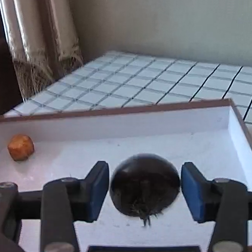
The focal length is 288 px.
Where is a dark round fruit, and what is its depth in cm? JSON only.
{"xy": [145, 189], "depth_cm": 12.5}
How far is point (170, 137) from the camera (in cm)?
36.1
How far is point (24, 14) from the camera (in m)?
0.619
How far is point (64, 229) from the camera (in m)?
0.064
